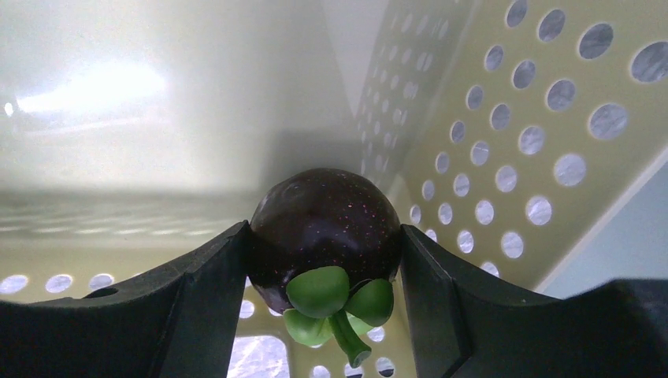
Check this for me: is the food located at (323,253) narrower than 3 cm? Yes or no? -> no
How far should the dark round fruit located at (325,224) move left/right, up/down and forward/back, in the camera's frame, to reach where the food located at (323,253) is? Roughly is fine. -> left by 0 cm; down by 1 cm; back by 0 cm
